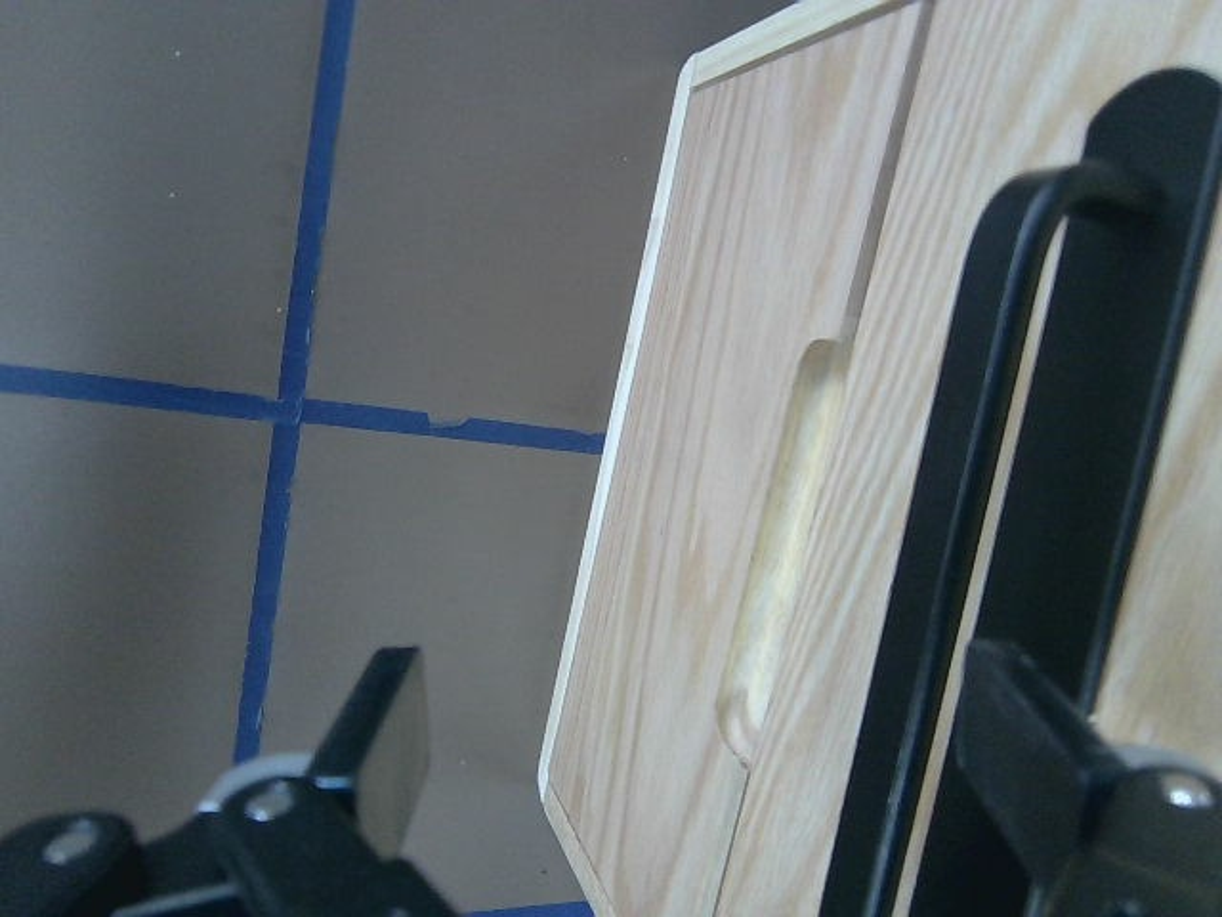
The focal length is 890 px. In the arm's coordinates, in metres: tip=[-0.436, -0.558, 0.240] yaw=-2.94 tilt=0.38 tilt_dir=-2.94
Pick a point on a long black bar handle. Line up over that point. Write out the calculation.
Long black bar handle: at (953, 575)
Spot straight below the gripper: (458, 443)
Gap right in the picture ~ 0.041 m
Gap up in the picture ~ 0.018 m (as if seen from straight overhead; perspective puts the point's pixel below the landing spot)
Picture right, in the arm's axes = (cos(yaw), sin(yaw)) = (cos(-2.94), sin(-2.94)) = (-0.980, -0.200)
Picture up, in the arm's axes = (-sin(yaw), cos(yaw)) = (0.200, -0.980)
Move = gap right * picture right + gap up * picture up = 0.041 * (-0.980, -0.200) + 0.018 * (0.200, -0.980) = (-0.037, -0.026) m
New position = tip + move = (-0.436, -0.558) + (-0.037, -0.026) = (-0.473, -0.584) m
Length of the move = sqrt((-0.037)**2 + (-0.026)**2) = 0.045 m
Lined up before moving (within 0.02 m)? 0.045 >= 0.02, so no
